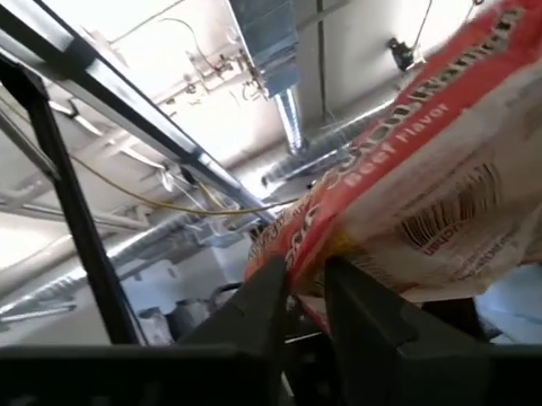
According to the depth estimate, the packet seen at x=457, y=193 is 10 cm from the camera.
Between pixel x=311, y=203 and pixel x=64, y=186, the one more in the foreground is pixel x=311, y=203.
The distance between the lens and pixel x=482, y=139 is 9 cm.
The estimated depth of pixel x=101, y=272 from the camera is 63 cm.
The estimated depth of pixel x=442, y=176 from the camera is 10 cm.
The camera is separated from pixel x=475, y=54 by 10 cm.
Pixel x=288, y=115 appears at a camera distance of 388 cm.
